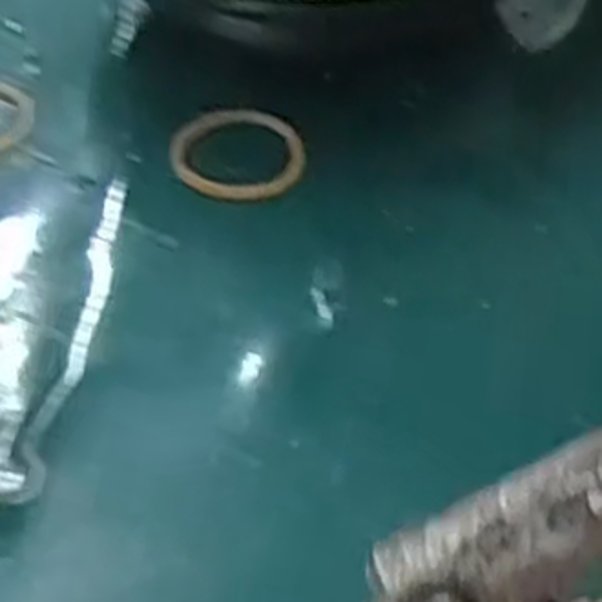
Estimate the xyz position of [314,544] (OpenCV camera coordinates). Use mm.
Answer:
(2, 41, 229)

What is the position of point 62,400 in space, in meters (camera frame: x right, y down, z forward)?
(-0.043, 0.018, 0.253)

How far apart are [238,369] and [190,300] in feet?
0.075

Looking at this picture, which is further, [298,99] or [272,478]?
[298,99]

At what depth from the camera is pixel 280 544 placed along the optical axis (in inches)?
9.07

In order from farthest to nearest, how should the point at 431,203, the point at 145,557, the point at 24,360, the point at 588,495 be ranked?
1. the point at 431,203
2. the point at 24,360
3. the point at 145,557
4. the point at 588,495

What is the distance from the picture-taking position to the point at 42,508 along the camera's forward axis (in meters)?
0.237

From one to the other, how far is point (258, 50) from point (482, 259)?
79mm

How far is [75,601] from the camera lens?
0.224 meters

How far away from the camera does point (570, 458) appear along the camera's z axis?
0.146 metres

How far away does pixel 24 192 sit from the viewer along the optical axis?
0.302 meters

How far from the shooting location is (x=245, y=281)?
0.280 m

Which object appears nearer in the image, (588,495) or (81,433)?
(588,495)

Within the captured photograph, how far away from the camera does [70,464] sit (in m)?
0.245

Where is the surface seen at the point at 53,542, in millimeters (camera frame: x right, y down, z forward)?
(-41, 40, 233)

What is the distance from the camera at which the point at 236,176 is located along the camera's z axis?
0.995 ft

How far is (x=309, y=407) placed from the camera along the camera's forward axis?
25.2cm

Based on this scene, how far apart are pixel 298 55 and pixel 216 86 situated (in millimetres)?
21

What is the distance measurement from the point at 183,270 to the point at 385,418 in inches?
2.30

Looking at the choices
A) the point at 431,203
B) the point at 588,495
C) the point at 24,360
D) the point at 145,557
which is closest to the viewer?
the point at 588,495

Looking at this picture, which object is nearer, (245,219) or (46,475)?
(46,475)

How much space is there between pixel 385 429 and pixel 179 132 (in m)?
0.103

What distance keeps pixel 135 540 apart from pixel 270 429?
0.105 ft
